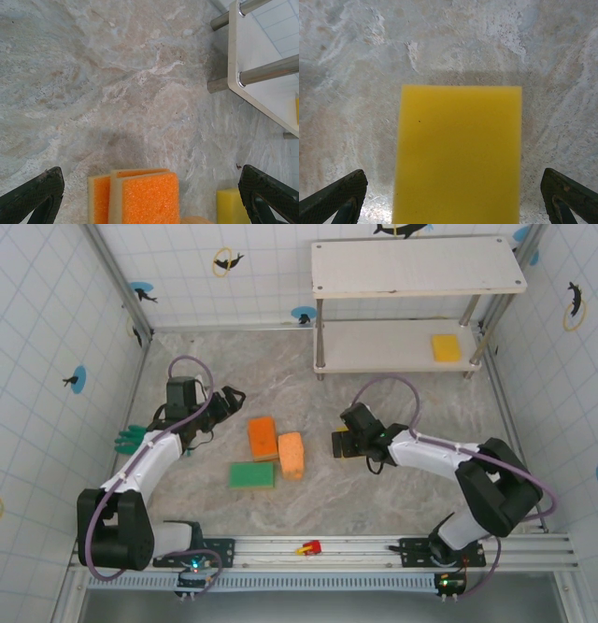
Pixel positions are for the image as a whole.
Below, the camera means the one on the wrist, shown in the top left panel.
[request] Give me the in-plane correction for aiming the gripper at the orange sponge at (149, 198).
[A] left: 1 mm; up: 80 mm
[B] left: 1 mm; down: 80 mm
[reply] B
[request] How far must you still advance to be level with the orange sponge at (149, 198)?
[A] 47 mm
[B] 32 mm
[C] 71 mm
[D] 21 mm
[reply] A
